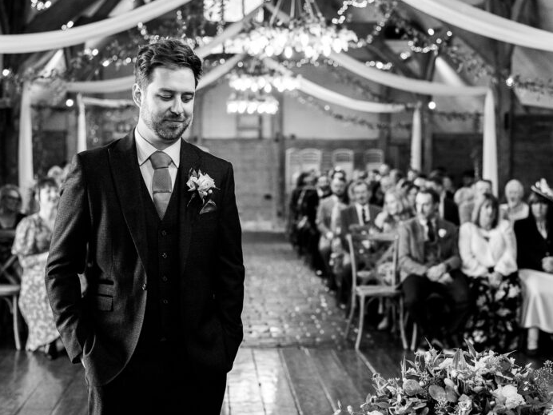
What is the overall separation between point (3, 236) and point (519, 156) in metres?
9.14

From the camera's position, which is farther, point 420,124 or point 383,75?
point 420,124

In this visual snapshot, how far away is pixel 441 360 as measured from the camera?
2.72 metres

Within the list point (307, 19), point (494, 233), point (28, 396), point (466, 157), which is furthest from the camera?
point (466, 157)

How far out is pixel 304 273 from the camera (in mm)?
11267

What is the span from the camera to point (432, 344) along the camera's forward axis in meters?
6.50

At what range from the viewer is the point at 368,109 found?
1494cm

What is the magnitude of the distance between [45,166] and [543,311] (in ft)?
34.5

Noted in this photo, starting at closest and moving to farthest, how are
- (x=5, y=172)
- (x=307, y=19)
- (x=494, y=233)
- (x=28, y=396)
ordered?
(x=28, y=396)
(x=494, y=233)
(x=307, y=19)
(x=5, y=172)

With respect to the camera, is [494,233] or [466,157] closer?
[494,233]

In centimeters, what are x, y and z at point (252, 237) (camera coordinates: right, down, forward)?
(-46, 58, 1707)

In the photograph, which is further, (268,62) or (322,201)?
(268,62)

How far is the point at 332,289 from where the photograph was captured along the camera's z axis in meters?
9.56

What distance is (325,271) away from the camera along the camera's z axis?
402 inches

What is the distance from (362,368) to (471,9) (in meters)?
3.05

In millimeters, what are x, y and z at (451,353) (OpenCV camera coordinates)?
(547, 456, 2751)

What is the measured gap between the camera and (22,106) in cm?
1037

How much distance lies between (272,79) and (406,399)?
991 cm

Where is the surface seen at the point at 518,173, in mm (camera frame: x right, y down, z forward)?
(3777, -538, 13783)

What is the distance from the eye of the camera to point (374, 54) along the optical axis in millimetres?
17458

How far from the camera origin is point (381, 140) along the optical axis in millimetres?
19443

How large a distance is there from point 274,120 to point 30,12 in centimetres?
843

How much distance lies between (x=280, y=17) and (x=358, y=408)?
24.3ft
